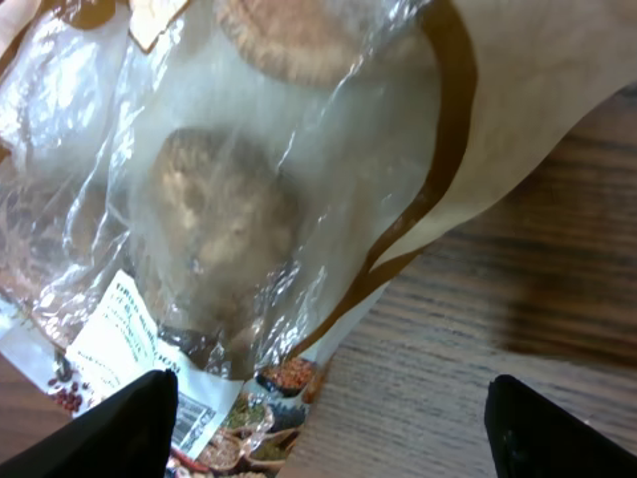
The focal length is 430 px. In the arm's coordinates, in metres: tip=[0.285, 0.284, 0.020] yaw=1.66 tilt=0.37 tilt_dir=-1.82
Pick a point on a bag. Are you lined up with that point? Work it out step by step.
Bag: at (201, 159)
Going straight down, the gripper lands at: (369, 332)
Offset right in the image ≈ -0.035 m
Offset up in the image ≈ 0.048 m
Image right, in the arm's axes = (cos(yaw), sin(yaw)) = (cos(1.66), sin(1.66)) = (-0.089, 0.996)
Image up, in the arm's axes = (-sin(yaw), cos(yaw)) = (-0.996, -0.089)
Move = offset right × image right + offset up × image up = -0.035 × (-0.089, 0.996) + 0.048 × (-0.996, -0.089) = (-0.045, -0.039) m
Goal = tip + move = (0.285, 0.284) + (-0.045, -0.039) = (0.240, 0.245) m
Distance to move = √((-0.045)² + (-0.039)²) = 0.060 m
Lined up (within 0.02 m)? 0.060 ≥ 0.02, so no
